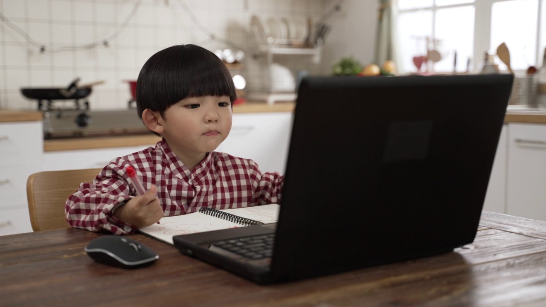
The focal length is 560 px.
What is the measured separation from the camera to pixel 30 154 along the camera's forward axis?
2.40 metres

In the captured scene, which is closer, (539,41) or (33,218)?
(33,218)

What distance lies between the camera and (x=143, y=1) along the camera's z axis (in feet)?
10.9

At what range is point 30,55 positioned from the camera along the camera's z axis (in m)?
3.01

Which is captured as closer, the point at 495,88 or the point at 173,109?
the point at 495,88

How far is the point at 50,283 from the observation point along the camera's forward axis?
637mm

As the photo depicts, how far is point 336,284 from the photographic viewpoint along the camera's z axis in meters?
0.63

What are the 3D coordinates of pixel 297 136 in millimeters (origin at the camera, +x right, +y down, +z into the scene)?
(23, -16, 538)

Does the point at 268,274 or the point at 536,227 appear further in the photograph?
the point at 536,227

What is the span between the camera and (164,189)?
1.15 meters

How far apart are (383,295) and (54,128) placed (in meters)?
2.22

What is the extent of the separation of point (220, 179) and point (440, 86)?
2.32 ft

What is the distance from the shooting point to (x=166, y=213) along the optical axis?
1147 millimetres

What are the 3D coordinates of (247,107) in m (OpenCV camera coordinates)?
(-0.14, -0.25, 3.06)

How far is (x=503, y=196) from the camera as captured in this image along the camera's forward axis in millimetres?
2469

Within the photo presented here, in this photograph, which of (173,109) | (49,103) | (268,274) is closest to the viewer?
(268,274)

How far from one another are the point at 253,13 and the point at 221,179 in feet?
8.82

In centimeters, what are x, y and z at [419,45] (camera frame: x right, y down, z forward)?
(88, -65, 340)

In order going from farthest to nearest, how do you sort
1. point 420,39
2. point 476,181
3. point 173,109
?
point 420,39 > point 173,109 > point 476,181

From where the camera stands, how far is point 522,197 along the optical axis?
2385 mm

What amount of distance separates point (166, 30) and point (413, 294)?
3068 mm

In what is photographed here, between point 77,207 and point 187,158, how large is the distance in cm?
31

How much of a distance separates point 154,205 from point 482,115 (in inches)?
18.9
